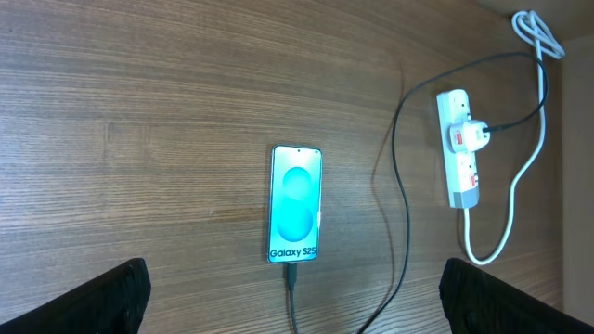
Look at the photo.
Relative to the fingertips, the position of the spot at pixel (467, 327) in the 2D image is lower.
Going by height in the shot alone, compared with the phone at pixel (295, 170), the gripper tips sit lower.
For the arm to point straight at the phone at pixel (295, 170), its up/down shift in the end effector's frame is 9.9 centimeters down.
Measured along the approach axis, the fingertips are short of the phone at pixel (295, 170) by 27.1 centimeters.
